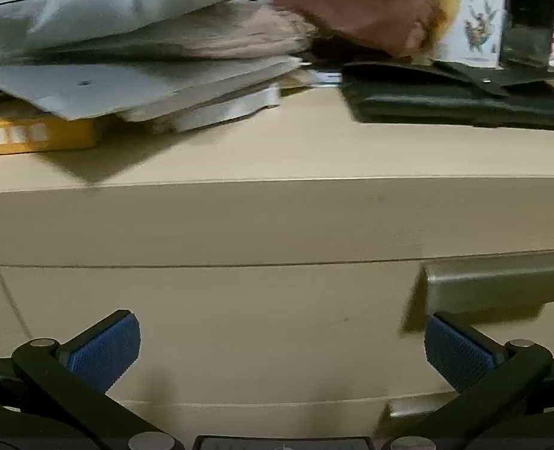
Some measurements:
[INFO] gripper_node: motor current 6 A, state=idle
> Camera-to-metal handle at (502, 284) range?
approximately 21.1 cm
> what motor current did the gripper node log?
6 A
> Depth reading at point (44, 243)?
approximately 20.8 cm
> Between the beige dresser at (278, 215) and point (40, 420), which is further from where the shot was taken?
the beige dresser at (278, 215)
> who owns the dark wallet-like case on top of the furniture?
can't tell from the photo
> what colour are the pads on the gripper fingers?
The gripper pads are blue.
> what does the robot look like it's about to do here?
It looks like it may be about to open a drawer, though the photo alone doesn't confirm it.
> For the log: distance between the beige dresser at (278, 215) and the orange box at (21, 138)?
approximately 15.5 cm
